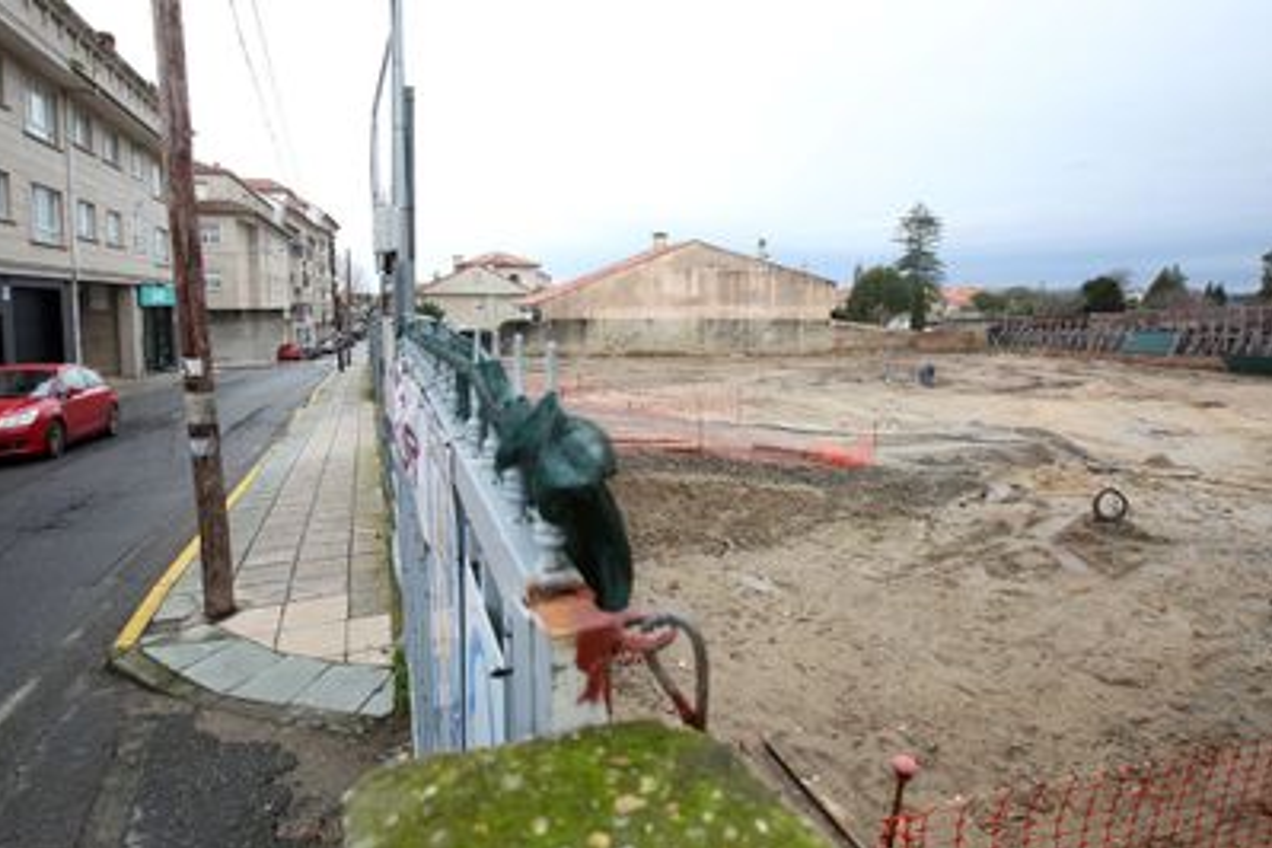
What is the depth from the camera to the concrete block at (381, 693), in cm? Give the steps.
Edge pixels: (392, 672), (366, 716)
Real size across the line of sight ≈ 29.9 cm
Size in pixels = √((392 − 366)² + (716 − 672)²) = 51 px
Focal length ≈ 830 px
Distance from the camera = focal length × real size ÷ size in pixels = 830 × 29.9 ÷ 51 = 486.6 cm
